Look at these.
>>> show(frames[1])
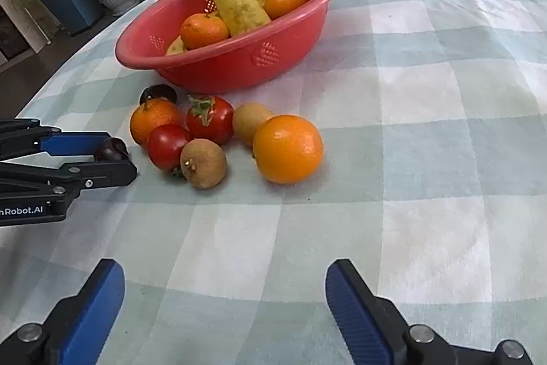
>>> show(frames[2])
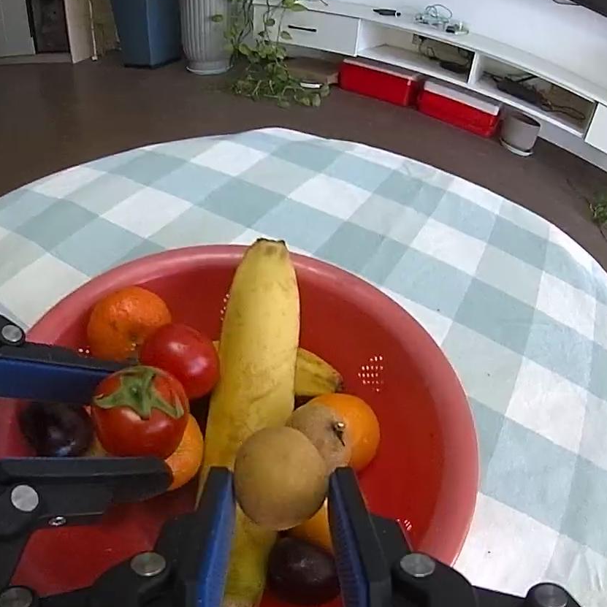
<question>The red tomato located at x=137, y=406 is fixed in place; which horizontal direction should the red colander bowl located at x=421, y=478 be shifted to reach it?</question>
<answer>left</answer>
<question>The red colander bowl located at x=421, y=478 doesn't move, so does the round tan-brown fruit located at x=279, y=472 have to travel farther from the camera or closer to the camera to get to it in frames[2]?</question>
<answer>farther</answer>
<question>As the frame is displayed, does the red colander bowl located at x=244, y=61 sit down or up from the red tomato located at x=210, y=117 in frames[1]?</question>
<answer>up</answer>
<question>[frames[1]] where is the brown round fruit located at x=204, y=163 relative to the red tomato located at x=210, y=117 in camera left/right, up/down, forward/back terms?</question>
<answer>0.3 centimeters to the left, 2.8 centimeters down and 1.3 centimeters back</answer>
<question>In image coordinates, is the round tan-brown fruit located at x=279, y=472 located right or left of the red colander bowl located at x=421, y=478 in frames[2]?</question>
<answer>left</answer>
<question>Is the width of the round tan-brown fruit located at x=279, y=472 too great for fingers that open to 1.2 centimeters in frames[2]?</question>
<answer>yep</answer>
